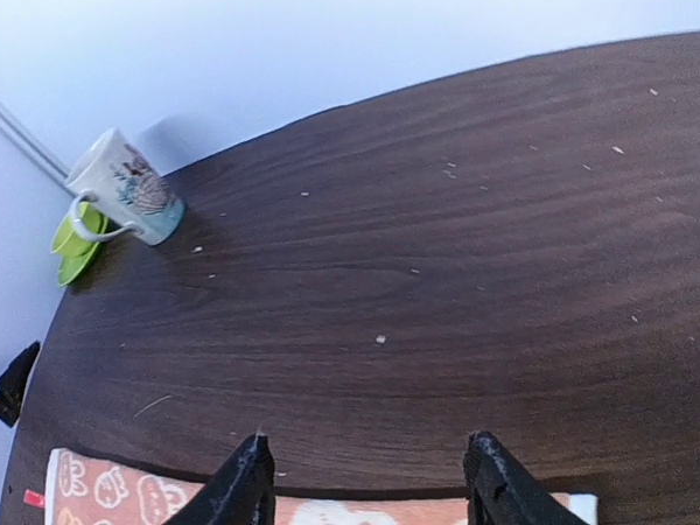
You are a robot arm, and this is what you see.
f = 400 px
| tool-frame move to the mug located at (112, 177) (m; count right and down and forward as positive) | [-0.281, -0.002, 0.310] |
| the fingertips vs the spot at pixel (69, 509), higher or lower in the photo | higher |
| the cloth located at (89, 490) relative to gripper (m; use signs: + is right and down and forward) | [-0.265, 0.237, 0.084] |
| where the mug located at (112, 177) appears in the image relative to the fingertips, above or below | above |
